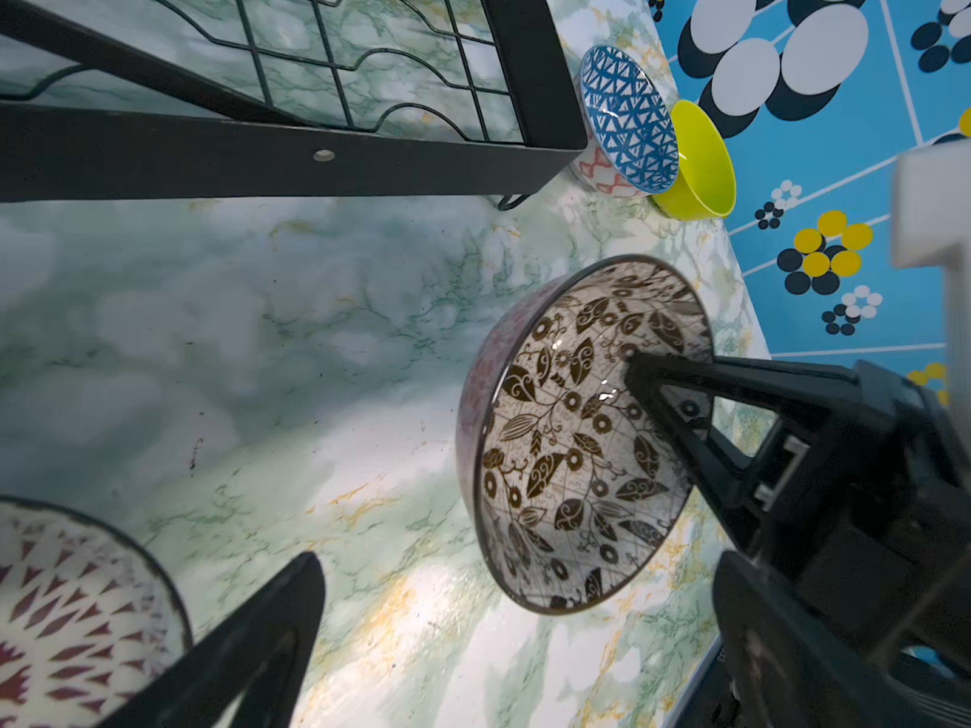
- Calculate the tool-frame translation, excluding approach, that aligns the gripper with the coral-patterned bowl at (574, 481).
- right by 2.9 cm, down by 5.0 cm
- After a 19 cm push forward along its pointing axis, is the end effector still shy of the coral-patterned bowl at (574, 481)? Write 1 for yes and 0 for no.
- 0
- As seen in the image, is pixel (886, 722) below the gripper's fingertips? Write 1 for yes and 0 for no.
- 1
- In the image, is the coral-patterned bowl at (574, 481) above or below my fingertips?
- above
